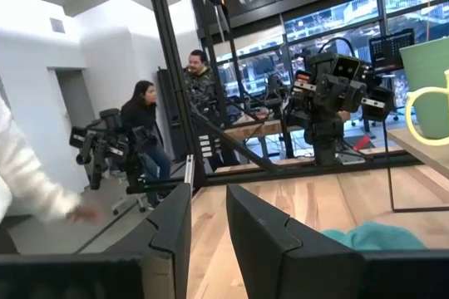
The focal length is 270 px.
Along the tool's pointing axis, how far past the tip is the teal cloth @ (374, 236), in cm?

Roughly 15.9 centimetres.

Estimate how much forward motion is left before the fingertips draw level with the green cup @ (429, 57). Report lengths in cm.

23.3 centimetres along the approach axis.

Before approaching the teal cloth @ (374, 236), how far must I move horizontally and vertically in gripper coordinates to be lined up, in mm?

Aligning the claw with the teal cloth @ (374, 236) in the gripper's own frame takes 203 millimetres right and 149 millimetres down.

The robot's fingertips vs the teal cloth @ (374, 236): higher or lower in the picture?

In the picture, the robot's fingertips appear higher than the teal cloth @ (374, 236).

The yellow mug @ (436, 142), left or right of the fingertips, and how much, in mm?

Just about 239 millimetres right.

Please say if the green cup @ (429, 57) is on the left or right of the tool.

I'd say right.

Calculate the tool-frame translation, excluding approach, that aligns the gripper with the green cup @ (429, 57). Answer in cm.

The in-plane displacement from the gripper axis to the green cup @ (429, 57) amounts to 26.8 centimetres right and 4.5 centimetres up.

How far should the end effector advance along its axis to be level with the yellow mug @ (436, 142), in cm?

16.0 centimetres.

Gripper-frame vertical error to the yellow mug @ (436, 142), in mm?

The TCP, moving up or down in the tool frame to center on the yellow mug @ (436, 142), needs to go 34 millimetres down.

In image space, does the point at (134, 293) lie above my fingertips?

No.

